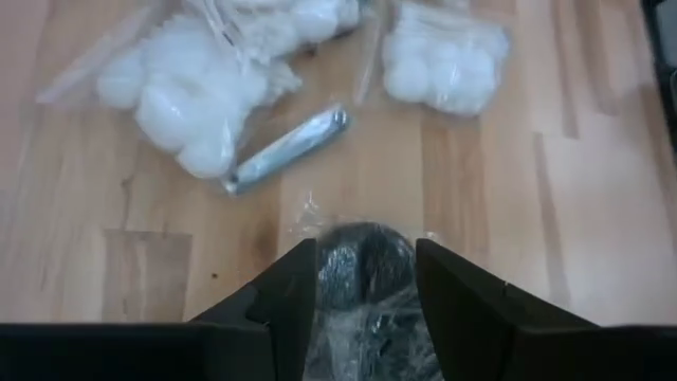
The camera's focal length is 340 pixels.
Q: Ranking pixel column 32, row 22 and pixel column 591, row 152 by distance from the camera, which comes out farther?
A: pixel column 591, row 152
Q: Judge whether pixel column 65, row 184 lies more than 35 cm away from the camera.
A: no
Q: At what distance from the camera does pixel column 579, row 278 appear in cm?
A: 23.0 cm
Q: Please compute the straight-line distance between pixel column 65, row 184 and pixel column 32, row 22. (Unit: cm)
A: 9.1 cm
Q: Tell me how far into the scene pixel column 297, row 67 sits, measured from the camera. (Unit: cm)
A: 21.3 cm
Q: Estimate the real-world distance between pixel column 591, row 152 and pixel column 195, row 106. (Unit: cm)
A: 28.1 cm
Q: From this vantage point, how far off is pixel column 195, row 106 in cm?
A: 16.3 cm
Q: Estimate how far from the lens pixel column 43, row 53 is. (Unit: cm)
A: 17.7 cm
